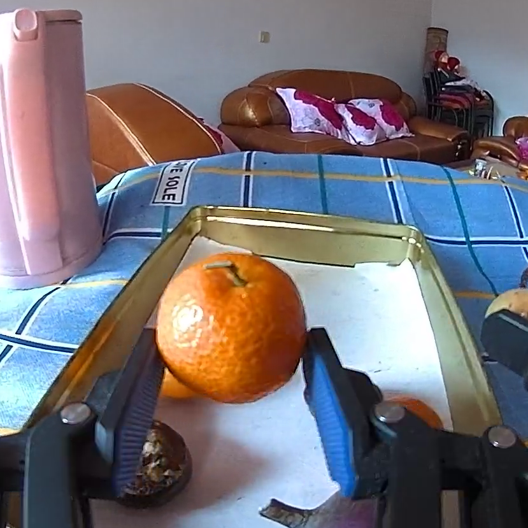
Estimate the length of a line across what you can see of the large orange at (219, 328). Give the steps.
Physical span ≈ 4.2 cm
Edge pixels: (156, 328), (306, 328)
Apparent span = 306 − 156 = 150 px
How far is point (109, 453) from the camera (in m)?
0.069
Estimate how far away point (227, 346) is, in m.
0.096
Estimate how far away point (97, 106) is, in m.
1.282
